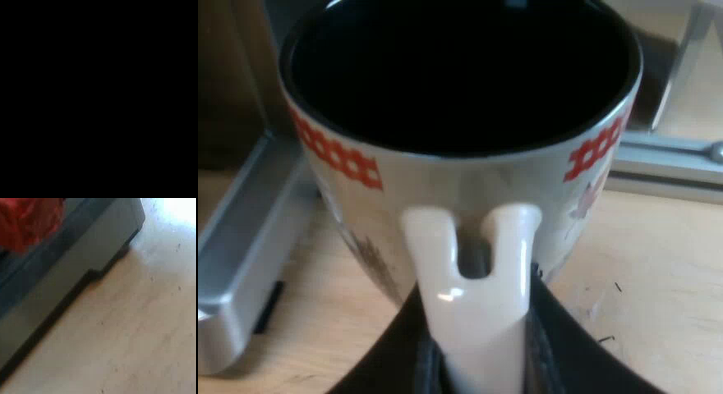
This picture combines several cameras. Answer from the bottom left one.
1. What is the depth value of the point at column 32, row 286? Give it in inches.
It's roughly 12.5 in from the lens.
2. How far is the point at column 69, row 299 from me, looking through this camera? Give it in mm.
That's 374 mm.
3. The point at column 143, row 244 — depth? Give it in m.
It's roughly 0.411 m from the lens.
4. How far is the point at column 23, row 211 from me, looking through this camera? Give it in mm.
Its depth is about 134 mm.
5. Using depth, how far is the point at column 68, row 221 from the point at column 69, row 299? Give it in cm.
Just about 5.8 cm.
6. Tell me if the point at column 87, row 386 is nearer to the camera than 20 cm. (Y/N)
N
